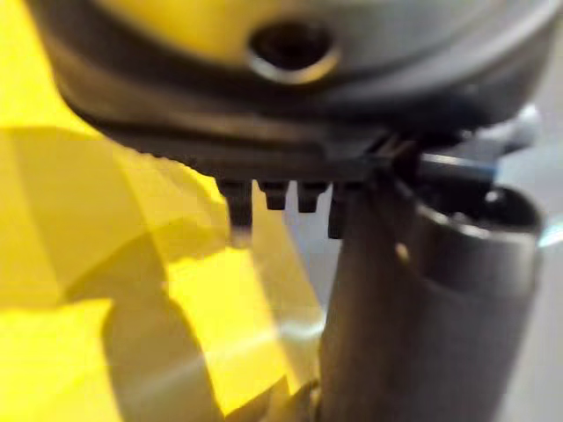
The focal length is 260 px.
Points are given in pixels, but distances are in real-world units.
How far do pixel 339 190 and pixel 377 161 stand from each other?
0.030 metres

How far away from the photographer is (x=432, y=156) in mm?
47

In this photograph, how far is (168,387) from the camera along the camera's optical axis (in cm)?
10.0

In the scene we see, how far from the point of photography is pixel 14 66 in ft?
0.270

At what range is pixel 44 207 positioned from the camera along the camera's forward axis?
0.266 ft

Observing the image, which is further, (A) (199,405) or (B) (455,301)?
(A) (199,405)

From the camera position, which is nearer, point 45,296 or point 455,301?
point 455,301

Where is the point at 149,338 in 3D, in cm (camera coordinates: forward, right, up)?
(9.9, -5.4, -4.2)

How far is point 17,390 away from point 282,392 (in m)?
0.136

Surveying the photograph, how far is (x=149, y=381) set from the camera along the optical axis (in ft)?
0.308

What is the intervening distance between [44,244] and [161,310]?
1.81 inches

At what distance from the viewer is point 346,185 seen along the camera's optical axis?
79mm

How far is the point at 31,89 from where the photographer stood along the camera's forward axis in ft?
0.280

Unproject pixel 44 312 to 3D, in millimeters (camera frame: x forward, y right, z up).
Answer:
(74, -70, -24)

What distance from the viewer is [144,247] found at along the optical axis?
0.361 ft

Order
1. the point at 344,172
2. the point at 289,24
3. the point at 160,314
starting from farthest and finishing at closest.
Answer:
1. the point at 160,314
2. the point at 344,172
3. the point at 289,24

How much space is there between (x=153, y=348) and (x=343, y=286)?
80 mm

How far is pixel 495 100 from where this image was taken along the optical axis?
1.77 inches

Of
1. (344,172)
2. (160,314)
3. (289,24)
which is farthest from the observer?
(160,314)

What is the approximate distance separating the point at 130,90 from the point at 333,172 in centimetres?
4.6

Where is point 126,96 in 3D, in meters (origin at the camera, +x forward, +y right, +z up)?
(0.047, -0.030, 0.023)

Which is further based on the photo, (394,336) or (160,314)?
(160,314)

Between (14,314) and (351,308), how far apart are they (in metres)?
0.086
